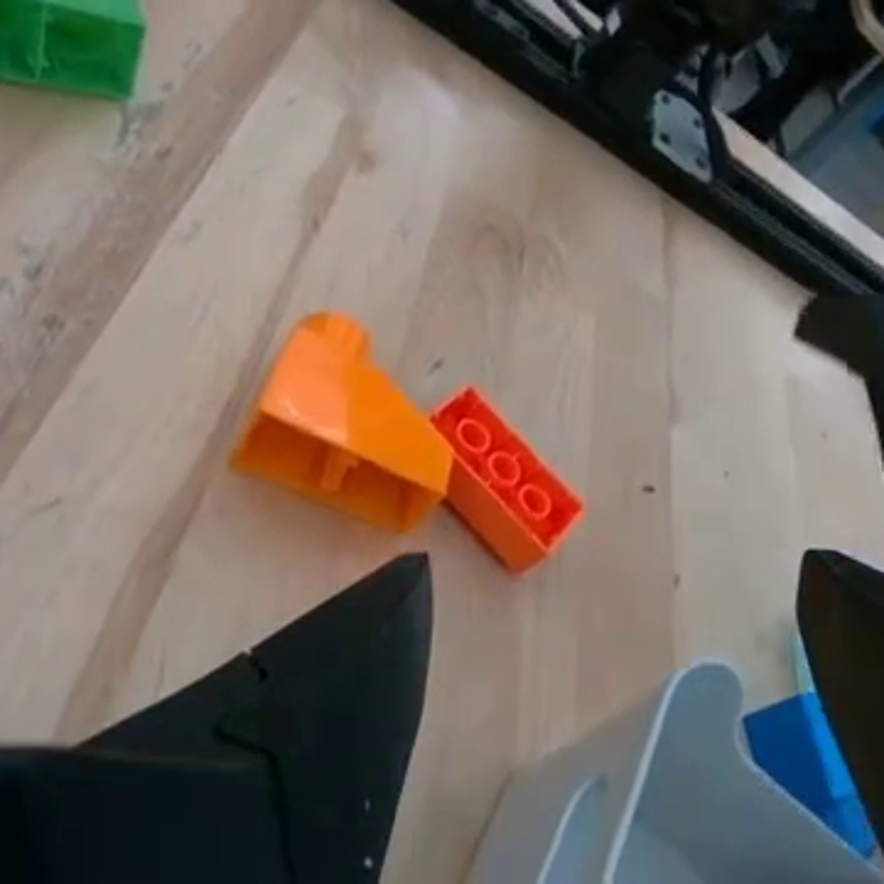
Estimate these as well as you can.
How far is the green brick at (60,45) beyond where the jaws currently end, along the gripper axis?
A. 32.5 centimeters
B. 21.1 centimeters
B. 21.1 centimeters
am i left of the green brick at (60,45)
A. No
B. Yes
A. No
